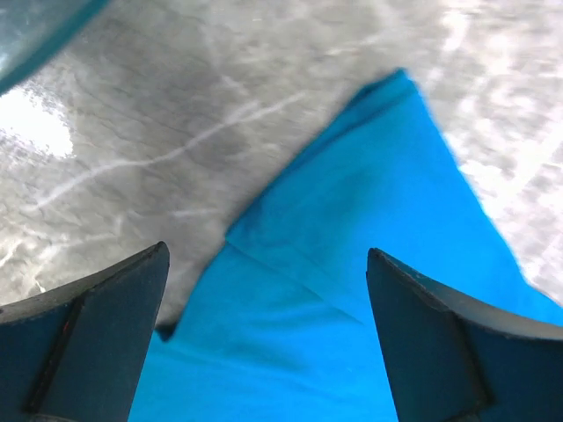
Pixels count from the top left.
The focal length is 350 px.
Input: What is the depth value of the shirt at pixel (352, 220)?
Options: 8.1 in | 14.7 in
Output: 8.1 in
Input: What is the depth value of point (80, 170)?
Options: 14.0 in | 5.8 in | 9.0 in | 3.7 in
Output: 5.8 in
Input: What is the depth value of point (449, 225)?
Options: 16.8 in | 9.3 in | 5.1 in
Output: 9.3 in
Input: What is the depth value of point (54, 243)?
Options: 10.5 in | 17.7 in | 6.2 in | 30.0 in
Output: 6.2 in
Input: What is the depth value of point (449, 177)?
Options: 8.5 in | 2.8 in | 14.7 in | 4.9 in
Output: 8.5 in
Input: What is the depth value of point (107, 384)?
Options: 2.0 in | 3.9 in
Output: 3.9 in
